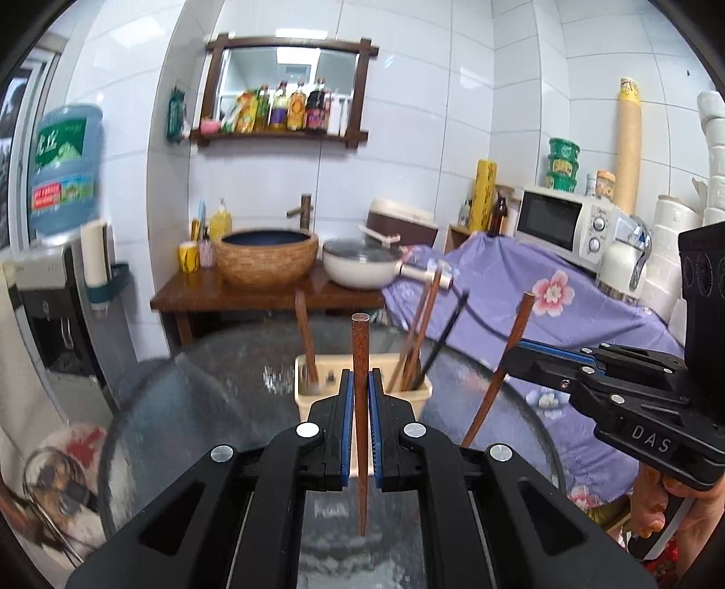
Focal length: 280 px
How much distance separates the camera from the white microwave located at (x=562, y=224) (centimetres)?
Roughly 78.9cm
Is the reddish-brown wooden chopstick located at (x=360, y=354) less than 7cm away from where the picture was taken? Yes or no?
No
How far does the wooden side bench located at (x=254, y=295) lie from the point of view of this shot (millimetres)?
Roughly 825mm
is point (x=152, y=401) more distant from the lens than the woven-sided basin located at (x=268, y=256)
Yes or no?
No
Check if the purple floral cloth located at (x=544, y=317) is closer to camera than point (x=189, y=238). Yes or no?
Yes
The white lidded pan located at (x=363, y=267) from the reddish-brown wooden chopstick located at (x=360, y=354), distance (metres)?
Roughly 0.760m
